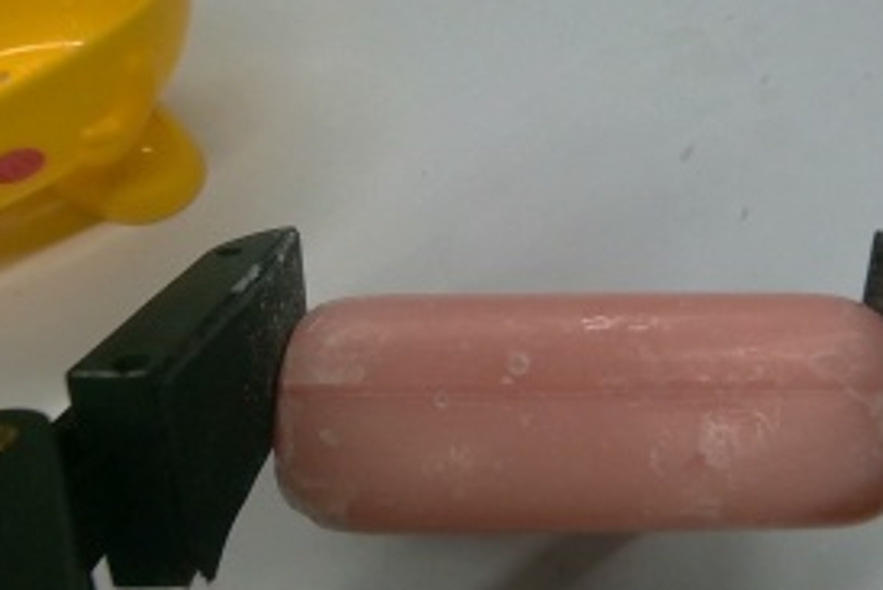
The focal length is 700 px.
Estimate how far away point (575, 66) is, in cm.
20.1
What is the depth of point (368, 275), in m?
0.165
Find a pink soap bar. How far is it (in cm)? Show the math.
Position in the image: (485, 411)
Endpoints: (591, 299), (593, 531)
Span in pixels = √((593 - 591)² + (531 - 299)²) = 232 px
Actual span ≈ 2.6 cm
Depth = focal length · actual span / span in pixels = 700 · 2.6 / 232 = 7.8 cm
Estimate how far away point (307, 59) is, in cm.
20.3
